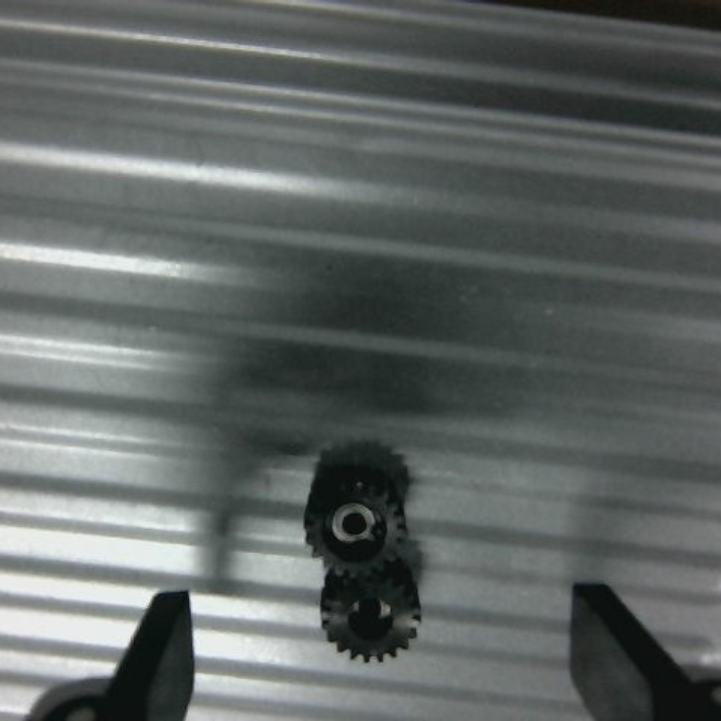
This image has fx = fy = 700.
**How far laterally do the gripper fingers have to travel to be aligned with the small black gear near (371,615) in cm?**
left 0.2

**So how far away from us is the small black gear near (371,615) in this picture in cm? Leave out the unit.**
15.2

